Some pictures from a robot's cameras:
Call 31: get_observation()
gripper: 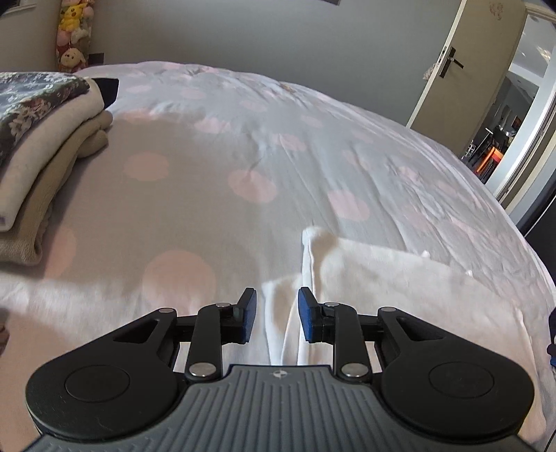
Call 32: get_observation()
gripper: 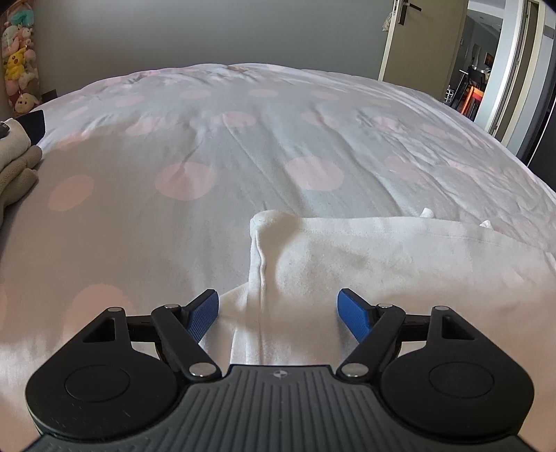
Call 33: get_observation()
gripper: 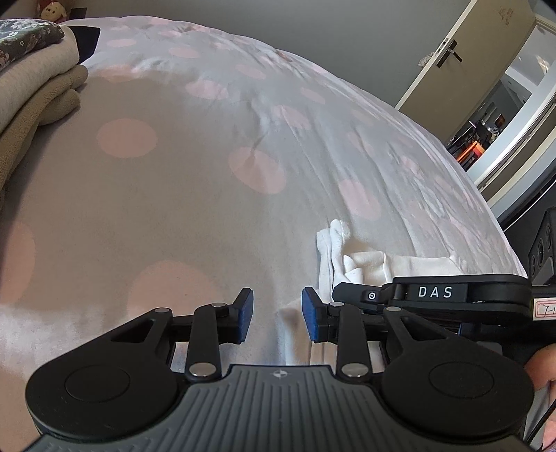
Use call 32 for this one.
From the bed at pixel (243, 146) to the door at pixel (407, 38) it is 175 centimetres.
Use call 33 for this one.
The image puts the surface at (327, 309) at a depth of 11 centimetres.
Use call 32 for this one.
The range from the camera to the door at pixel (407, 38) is 123 centimetres.
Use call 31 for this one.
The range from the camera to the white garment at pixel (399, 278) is 30 centimetres.
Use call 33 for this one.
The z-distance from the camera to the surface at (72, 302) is 13 centimetres.
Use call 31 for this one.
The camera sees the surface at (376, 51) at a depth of 133 centimetres.
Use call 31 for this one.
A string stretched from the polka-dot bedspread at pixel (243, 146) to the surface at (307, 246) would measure 23 centimetres.
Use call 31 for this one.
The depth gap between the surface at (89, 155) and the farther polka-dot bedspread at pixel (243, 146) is 13 centimetres.
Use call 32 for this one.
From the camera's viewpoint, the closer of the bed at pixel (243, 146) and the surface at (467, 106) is the bed at pixel (243, 146).
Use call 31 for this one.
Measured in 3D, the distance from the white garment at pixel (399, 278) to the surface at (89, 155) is 47 centimetres.
